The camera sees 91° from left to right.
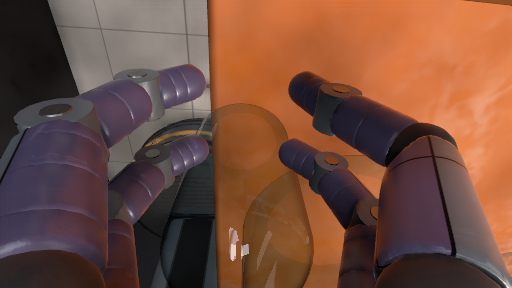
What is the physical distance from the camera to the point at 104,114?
0.088 metres

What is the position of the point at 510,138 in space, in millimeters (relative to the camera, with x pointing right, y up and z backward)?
(284, 6, -281)

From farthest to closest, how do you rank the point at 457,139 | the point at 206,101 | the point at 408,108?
the point at 206,101 → the point at 457,139 → the point at 408,108

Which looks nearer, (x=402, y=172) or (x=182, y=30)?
(x=402, y=172)

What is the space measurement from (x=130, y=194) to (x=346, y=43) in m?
0.205

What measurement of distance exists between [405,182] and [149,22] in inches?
39.90

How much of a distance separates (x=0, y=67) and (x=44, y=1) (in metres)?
0.294

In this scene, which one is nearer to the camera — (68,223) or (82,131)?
(68,223)

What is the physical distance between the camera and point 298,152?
0.500ft

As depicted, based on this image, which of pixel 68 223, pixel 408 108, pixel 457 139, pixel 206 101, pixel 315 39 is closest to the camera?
pixel 68 223

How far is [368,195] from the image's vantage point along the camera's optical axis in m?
0.122

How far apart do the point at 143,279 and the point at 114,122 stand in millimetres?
1295

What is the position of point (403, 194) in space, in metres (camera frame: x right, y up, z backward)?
(0.036, -0.012, -0.062)

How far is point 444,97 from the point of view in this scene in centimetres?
25.1

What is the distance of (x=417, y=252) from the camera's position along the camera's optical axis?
0.159 ft

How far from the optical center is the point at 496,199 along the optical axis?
13.20 inches

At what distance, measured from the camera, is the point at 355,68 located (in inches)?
9.14

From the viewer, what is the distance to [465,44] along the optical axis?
0.731 ft

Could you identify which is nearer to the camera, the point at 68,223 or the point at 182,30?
the point at 68,223

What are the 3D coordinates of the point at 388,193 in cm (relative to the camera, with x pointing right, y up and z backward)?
(3.6, -1.3, -6.7)

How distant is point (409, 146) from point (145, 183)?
0.368ft

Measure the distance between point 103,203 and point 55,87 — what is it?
1.087 meters

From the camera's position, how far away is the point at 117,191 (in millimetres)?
112
